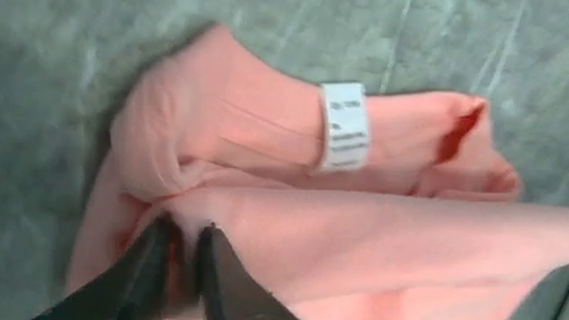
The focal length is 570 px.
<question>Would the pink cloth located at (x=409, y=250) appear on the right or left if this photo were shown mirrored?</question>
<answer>Left</answer>
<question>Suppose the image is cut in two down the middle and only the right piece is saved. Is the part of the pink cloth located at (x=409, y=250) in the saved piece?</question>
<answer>Yes</answer>
